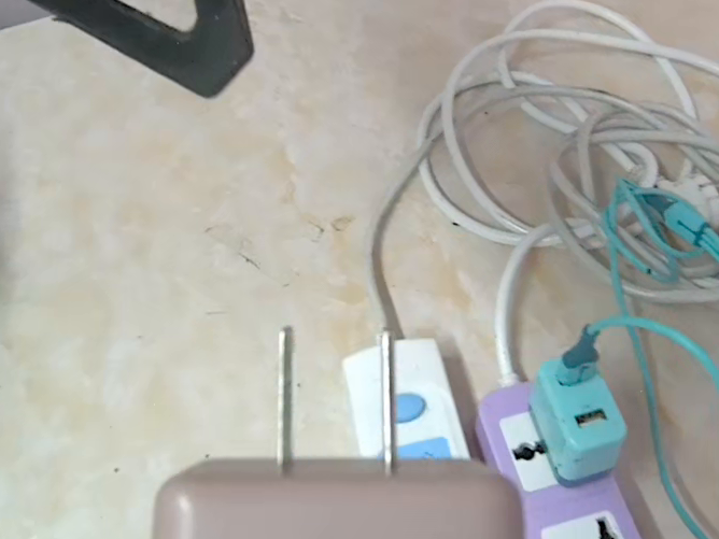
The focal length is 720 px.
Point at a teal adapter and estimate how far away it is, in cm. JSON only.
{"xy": [579, 426], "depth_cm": 29.8}
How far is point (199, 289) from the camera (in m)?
0.441
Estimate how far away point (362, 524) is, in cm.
7.6
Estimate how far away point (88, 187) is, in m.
0.496
